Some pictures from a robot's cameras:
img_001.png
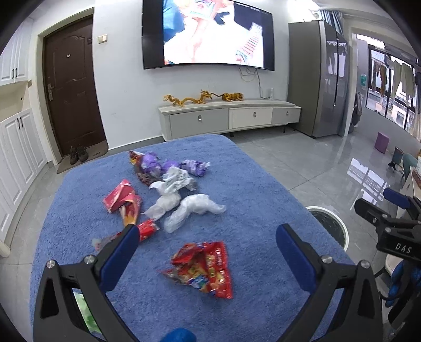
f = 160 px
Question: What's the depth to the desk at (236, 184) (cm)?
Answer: roughly 34cm

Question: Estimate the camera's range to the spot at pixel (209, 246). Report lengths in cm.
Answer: roughly 21cm

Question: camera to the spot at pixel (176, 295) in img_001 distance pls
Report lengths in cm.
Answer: roughly 16cm

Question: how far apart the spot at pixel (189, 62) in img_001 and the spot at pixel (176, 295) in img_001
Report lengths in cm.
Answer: roughly 167cm

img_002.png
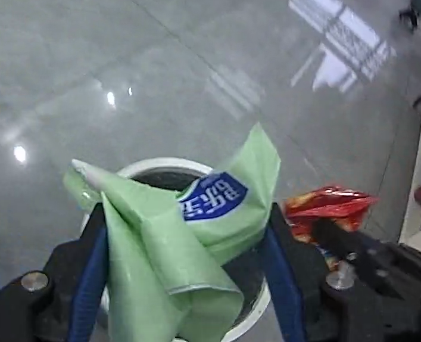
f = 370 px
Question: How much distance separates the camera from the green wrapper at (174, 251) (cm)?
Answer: roughly 11cm

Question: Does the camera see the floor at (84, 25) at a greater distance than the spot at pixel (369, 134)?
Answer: no

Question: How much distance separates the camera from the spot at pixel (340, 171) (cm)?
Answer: roughly 106cm

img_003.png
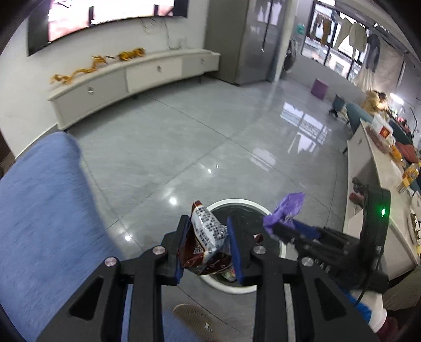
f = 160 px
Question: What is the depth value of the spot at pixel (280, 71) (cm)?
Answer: roughly 218cm

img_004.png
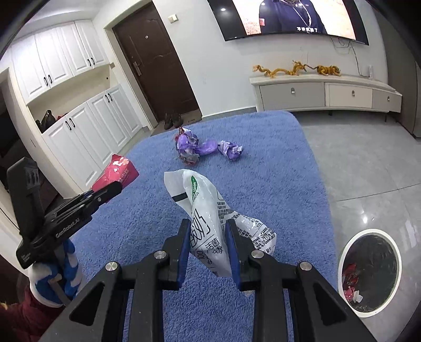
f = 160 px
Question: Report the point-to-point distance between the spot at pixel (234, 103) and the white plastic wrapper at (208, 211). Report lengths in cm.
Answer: roughly 166cm

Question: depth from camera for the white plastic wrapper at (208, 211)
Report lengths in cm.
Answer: roughly 11cm

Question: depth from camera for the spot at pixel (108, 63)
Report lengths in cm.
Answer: roughly 153cm

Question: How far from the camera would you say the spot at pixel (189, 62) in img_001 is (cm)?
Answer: roughly 126cm

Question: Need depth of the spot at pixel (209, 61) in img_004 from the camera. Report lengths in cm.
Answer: roughly 122cm

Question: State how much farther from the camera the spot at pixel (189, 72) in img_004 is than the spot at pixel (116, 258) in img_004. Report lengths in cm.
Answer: roughly 111cm

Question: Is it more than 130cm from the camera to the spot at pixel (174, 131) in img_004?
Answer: no

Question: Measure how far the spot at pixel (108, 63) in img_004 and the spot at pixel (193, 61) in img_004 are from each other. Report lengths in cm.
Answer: roughly 146cm

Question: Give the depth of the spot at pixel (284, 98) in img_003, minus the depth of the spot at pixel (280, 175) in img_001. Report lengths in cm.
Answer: 64cm

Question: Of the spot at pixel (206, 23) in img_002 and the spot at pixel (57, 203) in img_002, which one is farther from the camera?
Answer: the spot at pixel (206, 23) in img_002

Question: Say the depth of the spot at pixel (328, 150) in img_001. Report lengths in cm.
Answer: roughly 161cm

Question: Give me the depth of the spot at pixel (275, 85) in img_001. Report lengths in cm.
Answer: roughly 184cm

